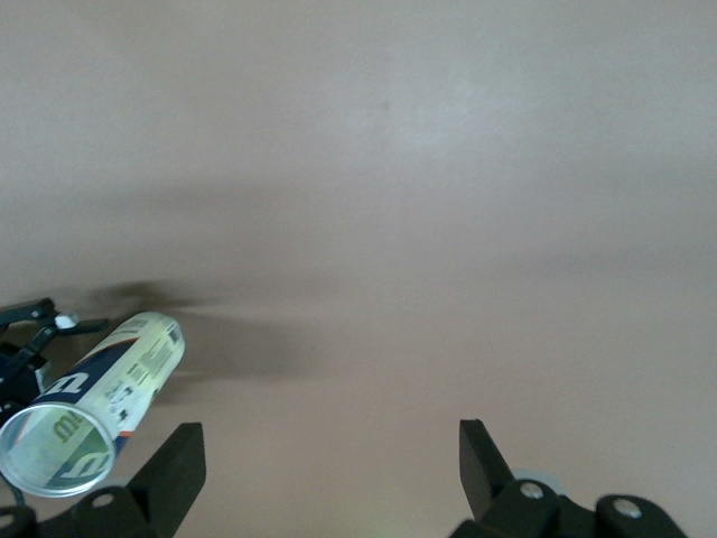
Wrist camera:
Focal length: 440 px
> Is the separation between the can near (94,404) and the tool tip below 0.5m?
yes
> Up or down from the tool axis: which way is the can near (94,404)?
down
